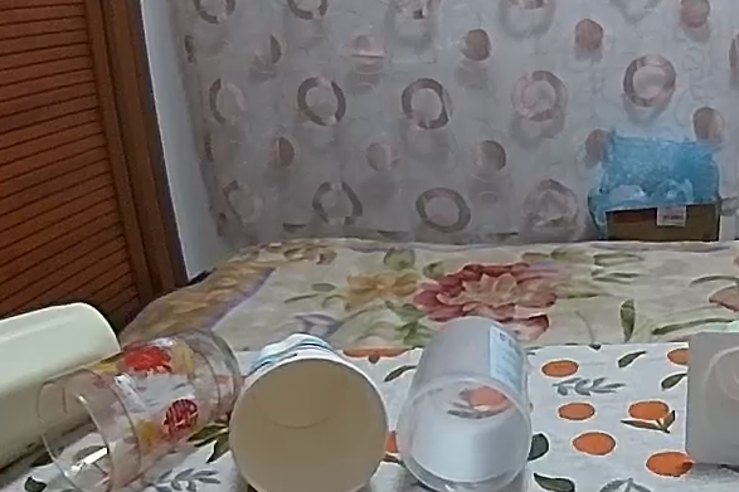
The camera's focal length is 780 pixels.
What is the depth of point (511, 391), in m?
0.332
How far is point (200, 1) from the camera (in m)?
2.222
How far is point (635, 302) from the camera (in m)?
1.262
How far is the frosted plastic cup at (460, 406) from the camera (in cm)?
33.7
